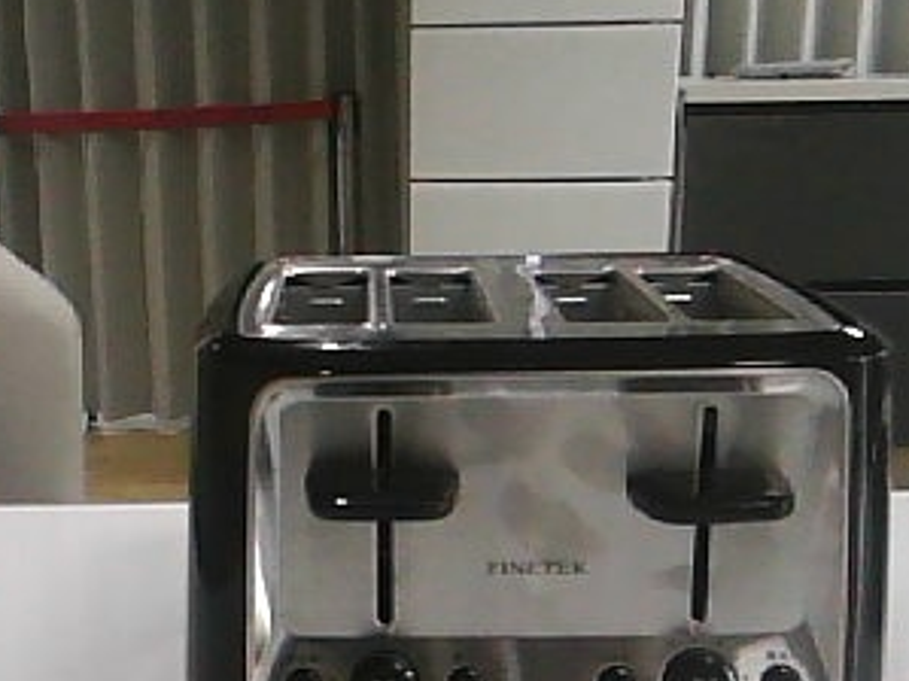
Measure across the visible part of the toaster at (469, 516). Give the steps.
Real size ≈ 24.9 cm
Endpoints: (193, 516), (886, 516)
Size in pixels = 886 - 193 = 693 px
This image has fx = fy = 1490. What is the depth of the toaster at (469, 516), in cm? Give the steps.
Distance = focal length · real size / size in pixels = 1490 · 24.9 / 693 = 53.5 cm
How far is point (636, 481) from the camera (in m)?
0.534
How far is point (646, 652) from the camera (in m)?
0.550
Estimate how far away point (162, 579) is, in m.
0.816
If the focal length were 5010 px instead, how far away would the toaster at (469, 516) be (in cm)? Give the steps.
Distance = focal length · real size / size in pixels = 5010 · 24.9 / 693 = 180.0 cm
